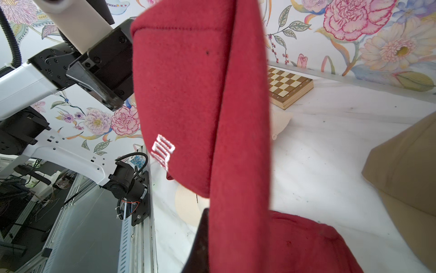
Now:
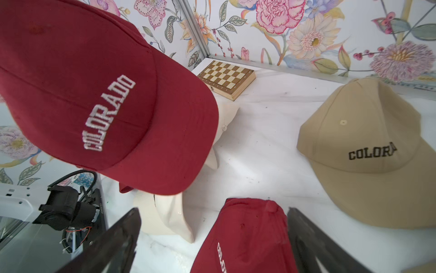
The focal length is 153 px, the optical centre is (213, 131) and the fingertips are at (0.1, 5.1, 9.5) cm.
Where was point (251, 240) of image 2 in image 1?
[298, 261]
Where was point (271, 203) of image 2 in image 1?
[328, 228]
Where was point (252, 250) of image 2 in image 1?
[300, 271]
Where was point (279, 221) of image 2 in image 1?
[340, 250]
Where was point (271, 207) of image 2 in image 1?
[328, 233]
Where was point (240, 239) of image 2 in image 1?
[284, 257]
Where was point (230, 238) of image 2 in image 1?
[273, 252]
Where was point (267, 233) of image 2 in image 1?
[322, 260]
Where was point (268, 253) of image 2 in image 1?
out of view
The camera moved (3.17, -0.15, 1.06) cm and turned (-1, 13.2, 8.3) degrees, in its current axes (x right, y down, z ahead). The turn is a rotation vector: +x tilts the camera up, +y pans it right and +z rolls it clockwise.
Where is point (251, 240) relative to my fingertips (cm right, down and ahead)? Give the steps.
In image 1: (298, 261)
Lens distortion: small
With the camera's turn undone = (298, 261) rotated by (1, -13.2, -8.3) degrees = (271, 234)
Parallax in x = 271 - 251 = 20 px
Pixels from centre = 271 - 213 = 58 px
Depth = (focal length * move right - pixels from centre * move ahead) / parallax = (153 * 3.17 - 58 * 1.06) / 20 = (485.01 - 61.48) / 20 = 423.53 / 20 = 21.2 cm
Right of the camera: about 5.3 cm
Down from the camera: about 14.2 cm
From the fingertips = (right, down, depth) - fingertips = (5.3, 14.2, 21.2) - (0.1, 5.1, 9.5) = (5.2, 9.1, 11.7) cm
Between the fingers? no
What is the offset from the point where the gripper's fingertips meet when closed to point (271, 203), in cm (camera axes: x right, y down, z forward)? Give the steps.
In image 1: (328, 228)
Lens distortion: small
With the camera's turn undone = (328, 228) rotated by (1, -13.2, -8.3) degrees = (290, 199)
Parallax in x = 290 - 271 = 19 px
Pixels from centre = 290 - 213 = 77 px
Depth = (focal length * move right - pixels from centre * move ahead) / parallax = (153 * 3.17 - 77 * 1.06) / 19 = (485.01 - 81.62) / 19 = 403.39 / 19 = 21.2 cm
Right of the camera: about 8.1 cm
Down from the camera: about 9.4 cm
From the fingertips = (right, down, depth) - fingertips = (8.1, 9.4, 21.2) - (0.1, 5.1, 9.5) = (8.0, 4.3, 11.7) cm
Between the fingers? no
